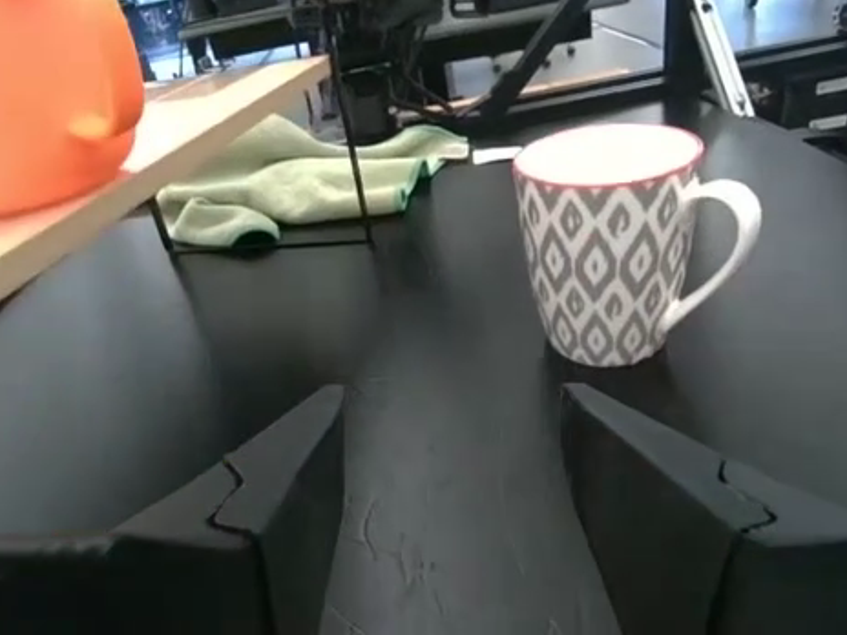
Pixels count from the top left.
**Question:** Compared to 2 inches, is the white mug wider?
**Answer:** Yep.

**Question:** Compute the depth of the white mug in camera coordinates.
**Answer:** About 10.2 inches.

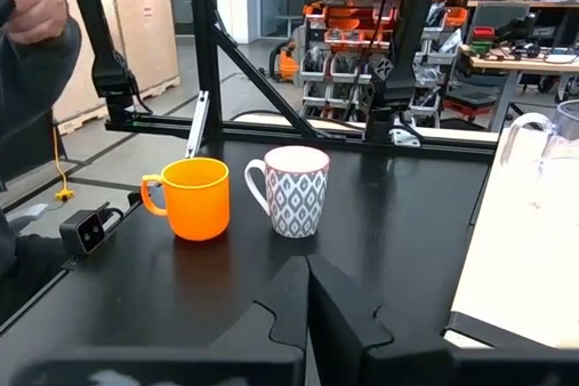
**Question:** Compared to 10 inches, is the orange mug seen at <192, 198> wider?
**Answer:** Nope.

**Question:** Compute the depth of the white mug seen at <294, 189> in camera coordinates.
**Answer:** About 17.6 inches.

